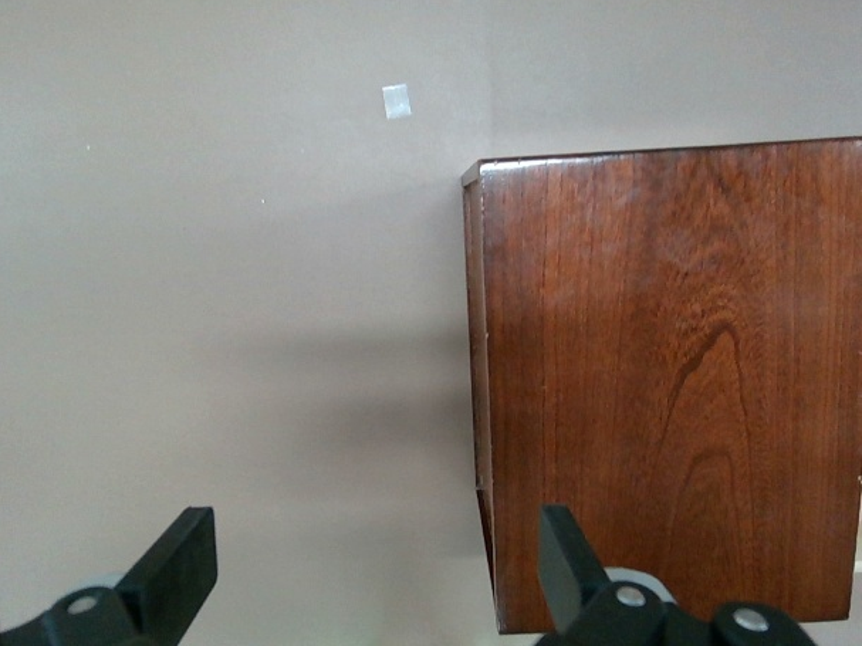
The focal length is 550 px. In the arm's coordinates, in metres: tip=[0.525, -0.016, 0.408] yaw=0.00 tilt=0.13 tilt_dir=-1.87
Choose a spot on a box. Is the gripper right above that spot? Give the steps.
Box: pixel (662, 392)
Going straight down, the gripper lands at: (417, 288)
Error right in the image ≈ 0.170 m
Error up in the image ≈ -0.037 m
Image right, in the arm's axes = (cos(yaw), sin(yaw)) = (cos(0.00), sin(0.00)) = (1.000, 0.000)
Image up, in the arm's axes = (-sin(yaw), cos(yaw)) = (0.000, 1.000)
Move = error right × image right + error up × image up = 0.170 × (1.000, 0.000) + (-0.037) × (0.000, 1.000) = (0.170, -0.037) m
Goal = tip + move = (0.525, -0.016) + (0.170, -0.037) = (0.695, -0.053) m
Distance to move = √(0.170² + (-0.037)²) = 0.174 m
Lined up (within 0.02 m)? 0.174 ≥ 0.02, so no
